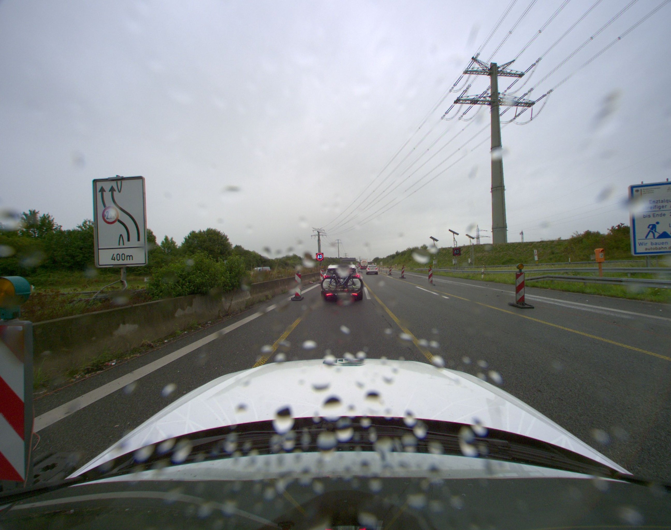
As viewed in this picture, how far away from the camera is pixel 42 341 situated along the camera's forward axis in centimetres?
342

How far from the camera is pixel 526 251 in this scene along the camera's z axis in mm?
53868

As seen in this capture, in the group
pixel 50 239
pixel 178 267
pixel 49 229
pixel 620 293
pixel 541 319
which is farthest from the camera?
pixel 49 229

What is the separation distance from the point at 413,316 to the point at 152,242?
6901 millimetres

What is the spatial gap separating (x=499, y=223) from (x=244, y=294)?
81824 mm

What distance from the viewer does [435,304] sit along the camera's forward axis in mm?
9182

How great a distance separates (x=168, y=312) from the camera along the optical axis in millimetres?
5718

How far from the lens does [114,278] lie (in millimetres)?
45272

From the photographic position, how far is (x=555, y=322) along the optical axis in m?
6.35

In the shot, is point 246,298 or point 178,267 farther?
point 246,298

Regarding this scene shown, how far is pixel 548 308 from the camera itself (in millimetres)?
8184

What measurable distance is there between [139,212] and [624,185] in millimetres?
23967

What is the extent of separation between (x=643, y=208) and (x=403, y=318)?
18549 mm

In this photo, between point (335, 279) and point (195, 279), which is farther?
point (335, 279)

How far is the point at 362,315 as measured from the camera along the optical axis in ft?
24.8

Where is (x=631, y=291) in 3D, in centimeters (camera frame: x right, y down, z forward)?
(1203, 112, 1036)

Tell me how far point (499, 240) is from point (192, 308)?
275 ft

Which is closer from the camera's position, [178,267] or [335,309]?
[178,267]

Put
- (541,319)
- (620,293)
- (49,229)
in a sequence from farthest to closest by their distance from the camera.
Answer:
1. (49,229)
2. (620,293)
3. (541,319)

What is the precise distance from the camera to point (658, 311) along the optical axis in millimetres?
7153

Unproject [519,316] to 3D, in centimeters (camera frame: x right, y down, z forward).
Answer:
(503, 146, 705)

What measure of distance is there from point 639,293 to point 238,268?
15645 mm

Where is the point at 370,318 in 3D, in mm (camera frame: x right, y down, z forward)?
(879, 1545, 7174)
